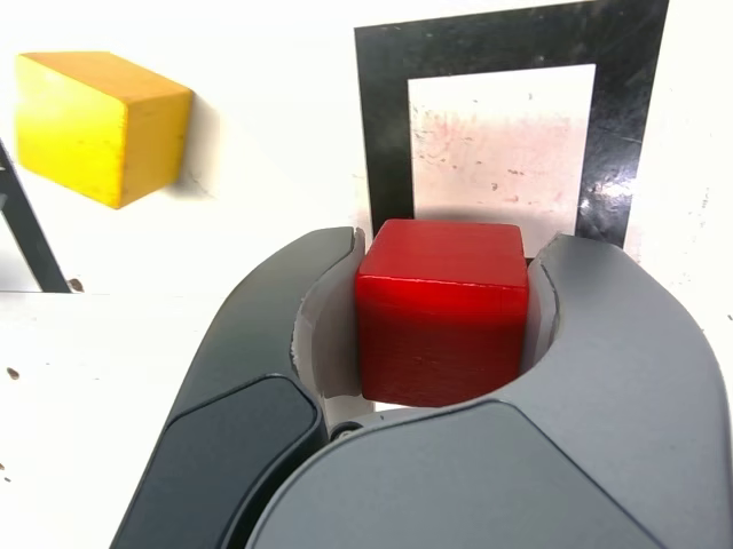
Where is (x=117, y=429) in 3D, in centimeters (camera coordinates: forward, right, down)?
(29.0, -16.1, 10.1)

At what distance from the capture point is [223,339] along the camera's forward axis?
84 millimetres

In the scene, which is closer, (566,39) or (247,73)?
(566,39)

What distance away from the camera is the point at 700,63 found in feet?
0.456

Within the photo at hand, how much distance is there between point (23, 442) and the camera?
12.58 inches

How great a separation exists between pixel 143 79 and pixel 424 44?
103mm

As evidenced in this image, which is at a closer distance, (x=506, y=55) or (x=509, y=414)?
(x=509, y=414)

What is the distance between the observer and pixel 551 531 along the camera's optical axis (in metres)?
0.049

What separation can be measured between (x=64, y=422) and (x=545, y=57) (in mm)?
348

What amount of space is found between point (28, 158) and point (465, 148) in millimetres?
157

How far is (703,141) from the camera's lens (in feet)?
0.487

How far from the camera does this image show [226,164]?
0.187 meters

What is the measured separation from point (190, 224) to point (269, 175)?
0.158 ft

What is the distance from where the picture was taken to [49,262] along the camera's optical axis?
0.233m

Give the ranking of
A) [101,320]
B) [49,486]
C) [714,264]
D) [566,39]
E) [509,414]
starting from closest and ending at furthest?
[509,414]
[566,39]
[714,264]
[101,320]
[49,486]

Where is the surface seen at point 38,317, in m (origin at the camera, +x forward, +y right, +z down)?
(0.255, -0.187, 0.024)

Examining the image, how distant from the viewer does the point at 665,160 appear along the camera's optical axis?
0.503 ft
